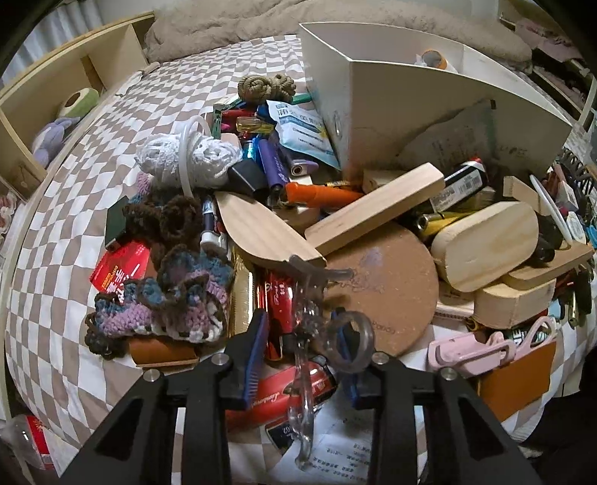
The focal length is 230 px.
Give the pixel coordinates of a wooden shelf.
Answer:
(73, 87)

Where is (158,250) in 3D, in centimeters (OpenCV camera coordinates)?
(-10.0, 0.4, 14.4)

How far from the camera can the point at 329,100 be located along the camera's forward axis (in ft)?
0.589

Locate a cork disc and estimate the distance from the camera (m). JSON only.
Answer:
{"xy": [390, 288], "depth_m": 0.124}

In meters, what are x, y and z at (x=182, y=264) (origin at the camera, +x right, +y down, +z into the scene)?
(-0.070, 0.012, 0.128)

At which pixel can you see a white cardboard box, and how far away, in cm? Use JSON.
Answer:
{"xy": [400, 98], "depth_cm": 11.6}

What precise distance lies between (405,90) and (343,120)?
0.052 m

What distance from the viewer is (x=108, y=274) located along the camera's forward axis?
150 mm

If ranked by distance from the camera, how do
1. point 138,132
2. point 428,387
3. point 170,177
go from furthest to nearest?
point 138,132
point 170,177
point 428,387

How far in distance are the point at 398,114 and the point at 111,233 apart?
25.2 centimetres

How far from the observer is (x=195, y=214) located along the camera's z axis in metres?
0.142

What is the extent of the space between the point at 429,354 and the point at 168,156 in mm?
219

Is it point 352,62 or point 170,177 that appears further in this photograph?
point 170,177

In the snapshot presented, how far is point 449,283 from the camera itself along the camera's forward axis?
112mm

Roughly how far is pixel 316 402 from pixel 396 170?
6.65 inches

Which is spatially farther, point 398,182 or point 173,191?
point 173,191

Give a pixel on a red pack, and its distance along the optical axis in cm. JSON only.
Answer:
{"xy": [288, 390], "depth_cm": 10.2}

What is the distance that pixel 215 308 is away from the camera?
0.418ft

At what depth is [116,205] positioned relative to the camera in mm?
186

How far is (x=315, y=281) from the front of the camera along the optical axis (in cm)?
12.0

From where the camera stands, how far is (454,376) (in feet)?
0.192
